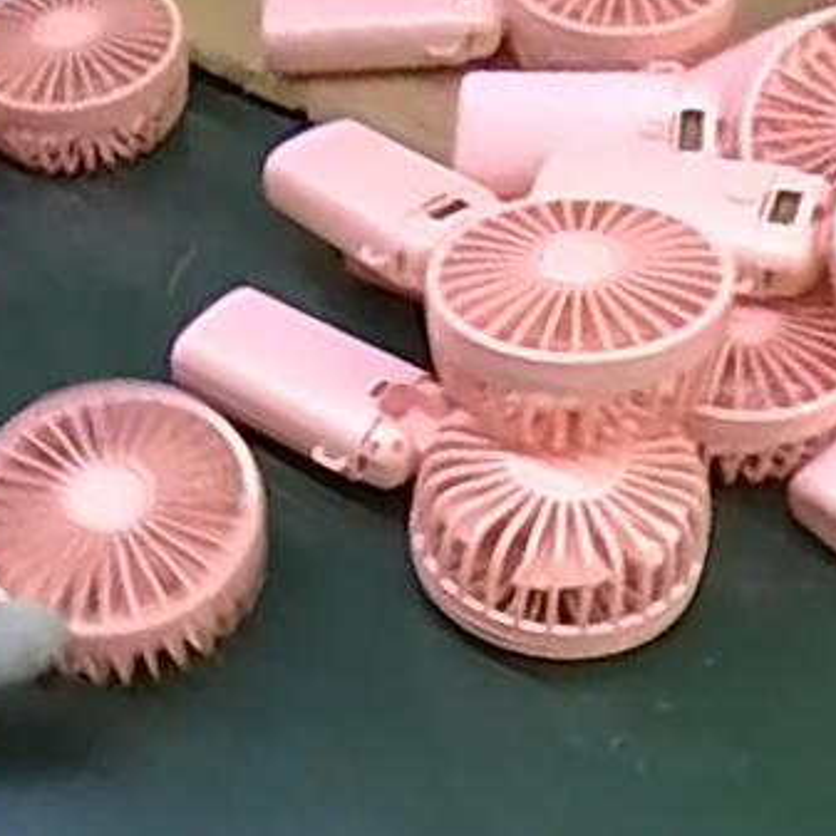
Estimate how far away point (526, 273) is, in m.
0.463
